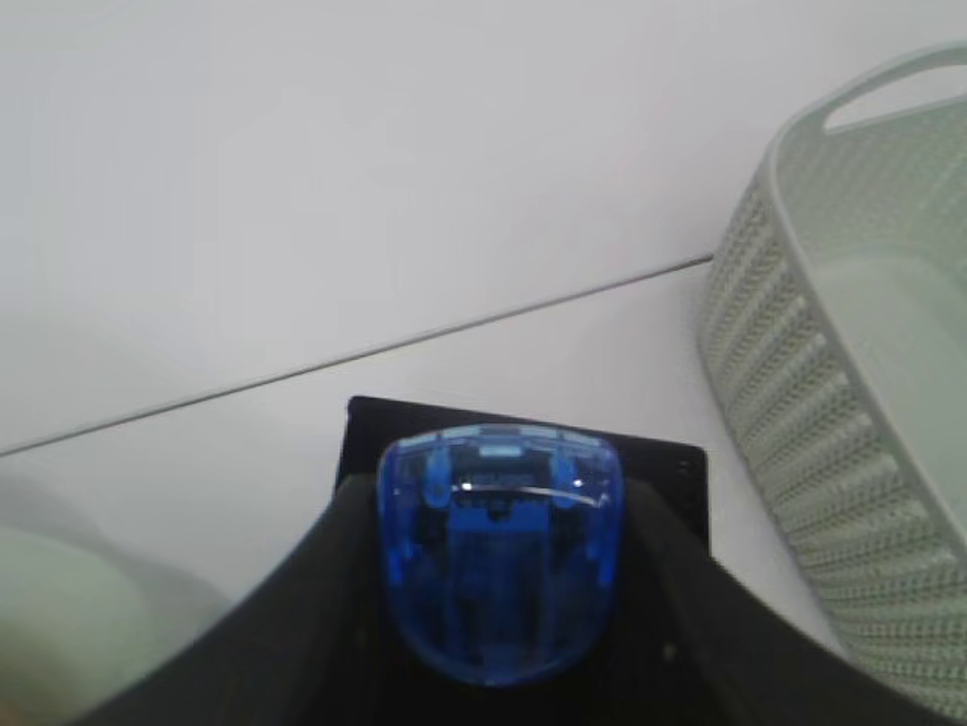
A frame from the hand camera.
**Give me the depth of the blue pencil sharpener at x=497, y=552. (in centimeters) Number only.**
10.0

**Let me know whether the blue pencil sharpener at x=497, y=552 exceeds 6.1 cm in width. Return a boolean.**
False

